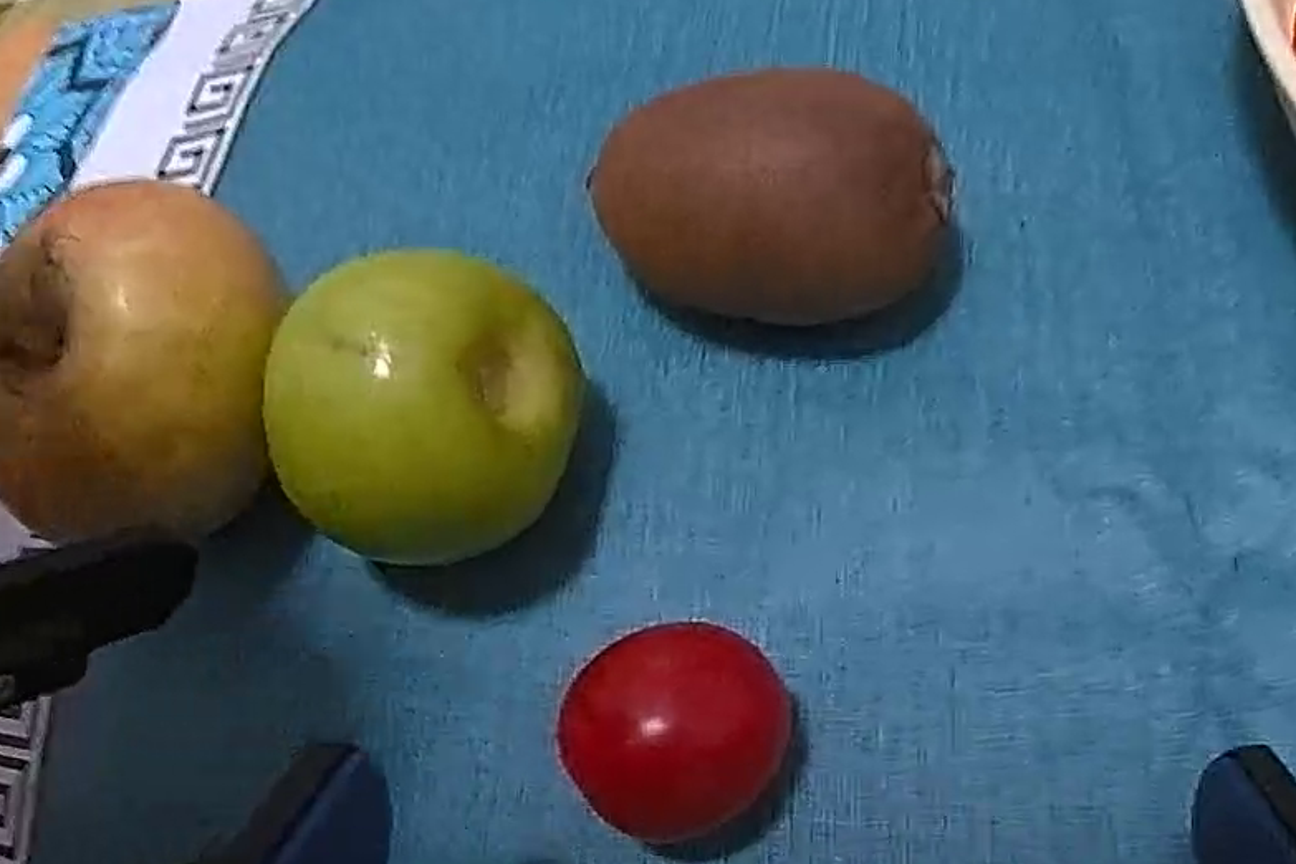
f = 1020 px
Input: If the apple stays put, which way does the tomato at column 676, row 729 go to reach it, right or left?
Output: left
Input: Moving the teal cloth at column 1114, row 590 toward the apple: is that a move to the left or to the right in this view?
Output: left
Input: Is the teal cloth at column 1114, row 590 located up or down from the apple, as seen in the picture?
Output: down
